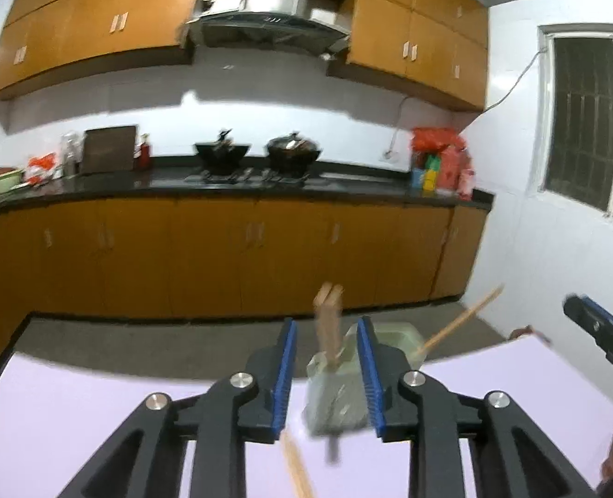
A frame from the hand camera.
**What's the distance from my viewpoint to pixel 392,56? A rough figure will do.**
Approximately 53 in.

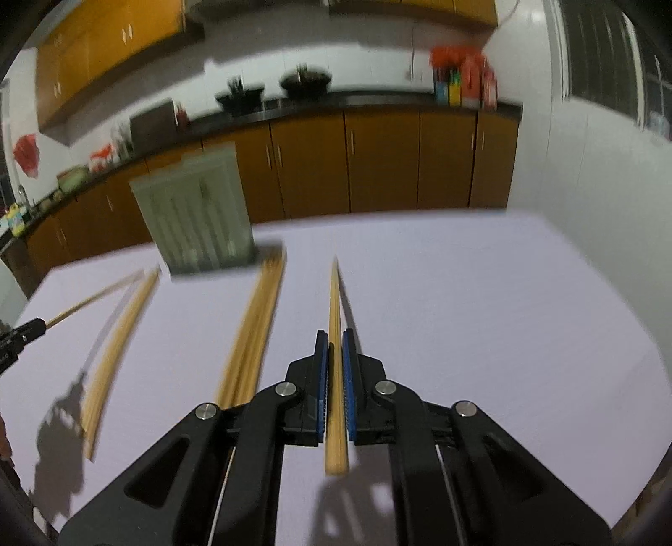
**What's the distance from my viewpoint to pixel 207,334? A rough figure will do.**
Approximately 9 in.

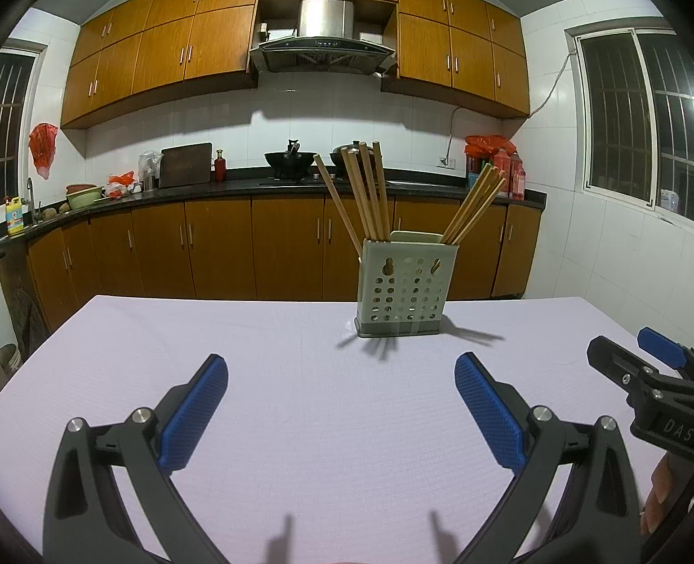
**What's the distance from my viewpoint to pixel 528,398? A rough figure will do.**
Approximately 11 in.

